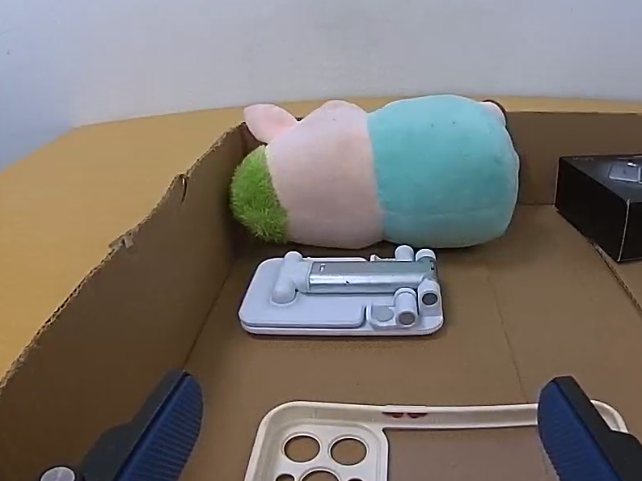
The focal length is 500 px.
Question: How long is the white folded phone stand seen at (342, 293) at its longest point?
Answer: 0.105 m

Question: how far away is the white folded phone stand seen at (342, 293) from the cardboard tray seen at (59, 329)
Answer: 0.152 m

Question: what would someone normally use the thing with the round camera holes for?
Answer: it's a phone case, so it's for protecting a phone from knocks and scratches.

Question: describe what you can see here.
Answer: a shallow cardboard box sits on a wooden-looking surface in front of a pale wall. inside it are a pink and teal plush toy with a fuzzy green end, a folded white stand, a cream phone case and a black box at the right. two blue and black gripper fingers show at the bottom of the view.

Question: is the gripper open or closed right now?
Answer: it's open, with its two fingers spread wide apart.

